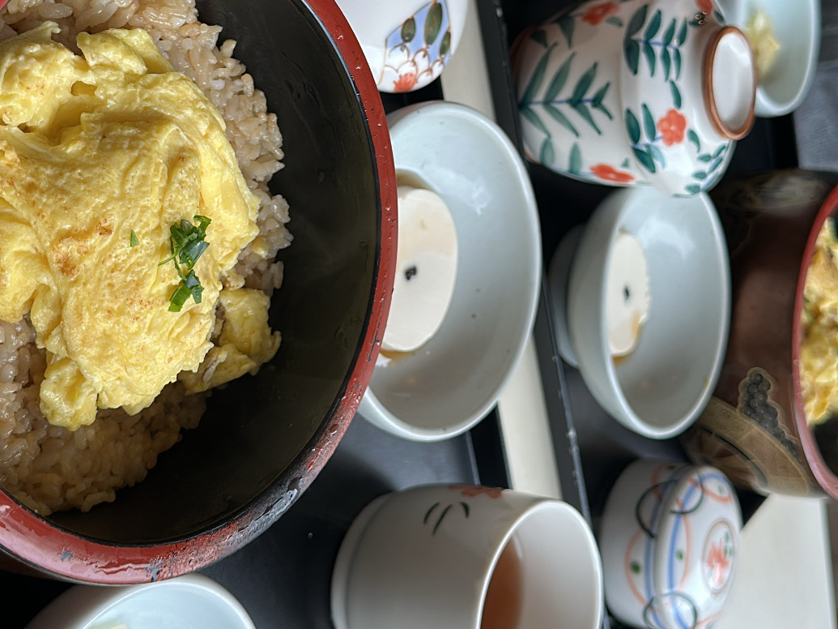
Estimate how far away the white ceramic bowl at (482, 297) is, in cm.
38.1
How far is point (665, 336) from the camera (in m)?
0.448
